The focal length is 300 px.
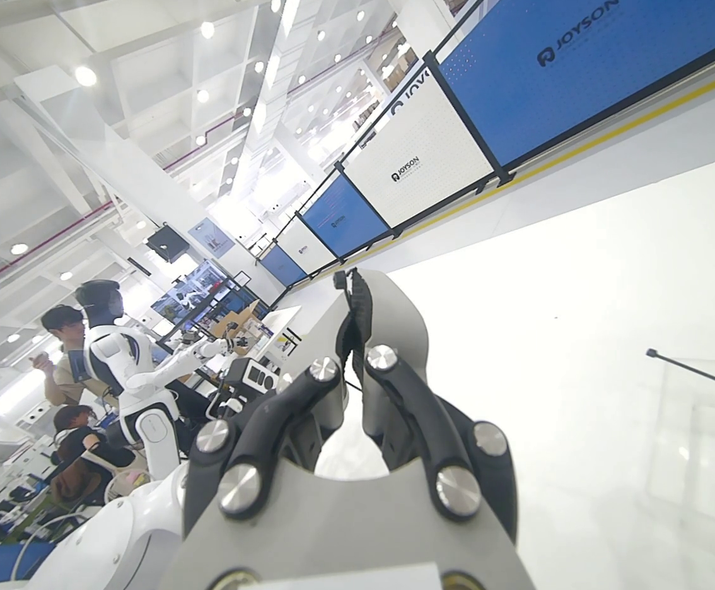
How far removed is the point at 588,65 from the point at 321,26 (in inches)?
277.74

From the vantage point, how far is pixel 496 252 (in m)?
0.504

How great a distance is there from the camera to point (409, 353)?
0.312 ft

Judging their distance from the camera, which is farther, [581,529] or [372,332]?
[581,529]

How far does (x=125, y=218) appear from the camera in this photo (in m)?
6.346

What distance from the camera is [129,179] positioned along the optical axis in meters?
4.937

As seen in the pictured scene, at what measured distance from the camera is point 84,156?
182.84 inches

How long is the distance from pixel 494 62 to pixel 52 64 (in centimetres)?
648.4

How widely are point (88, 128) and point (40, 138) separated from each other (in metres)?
1.199

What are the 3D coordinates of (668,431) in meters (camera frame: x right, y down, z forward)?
(0.213, 0.093, 0.191)

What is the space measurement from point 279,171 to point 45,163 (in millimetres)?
4346

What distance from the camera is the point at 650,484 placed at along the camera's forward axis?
0.178 m

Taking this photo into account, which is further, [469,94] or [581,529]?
[469,94]

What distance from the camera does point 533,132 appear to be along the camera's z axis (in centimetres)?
204.2

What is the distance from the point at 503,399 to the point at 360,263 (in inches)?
133.86

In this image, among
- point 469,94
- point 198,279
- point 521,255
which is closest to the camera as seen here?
point 521,255

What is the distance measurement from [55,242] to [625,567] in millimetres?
8730

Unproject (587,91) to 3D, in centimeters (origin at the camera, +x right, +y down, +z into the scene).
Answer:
(142.7, -125.6, 175.4)

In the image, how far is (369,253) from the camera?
364.3 centimetres

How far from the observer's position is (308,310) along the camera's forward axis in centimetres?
388.5

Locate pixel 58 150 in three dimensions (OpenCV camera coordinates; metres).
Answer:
(-5.597, -2.709, 5.276)

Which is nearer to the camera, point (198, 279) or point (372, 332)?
point (372, 332)

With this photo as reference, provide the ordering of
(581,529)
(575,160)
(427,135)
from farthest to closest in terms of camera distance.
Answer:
1. (427,135)
2. (575,160)
3. (581,529)
